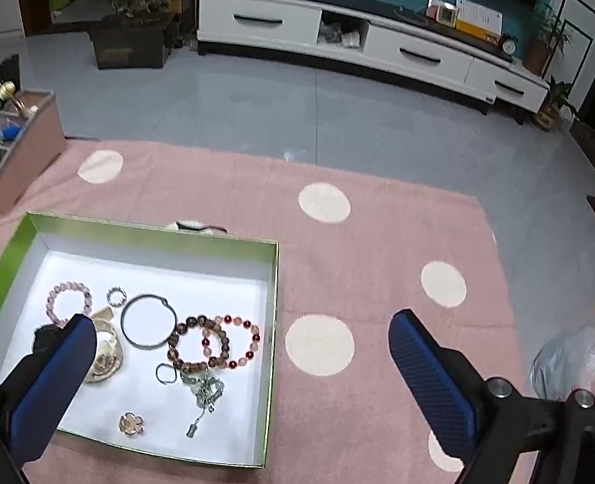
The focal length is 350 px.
Q1. Tell me whether the point at 183,137 is closer to the camera than the point at 157,70.
A1. yes

Q2. What's the 3D distance the point at 421,369 to the point at 532,302, in cm?
A2. 128.5cm

Q3. what depth is the point at 421,369 at
Measure in cm.
A3. 9.2cm

Q4. The point at 381,350 nearer to the lens than the point at 535,260?
A4. yes

Q5. Checking: how far is the point at 179,62 from my camera right now, in cm?
A5. 156.3cm

Q6. Tell me how far into the scene the point at 532,302 sits, measured from the camera. Measure in cm.
A6. 105.9cm

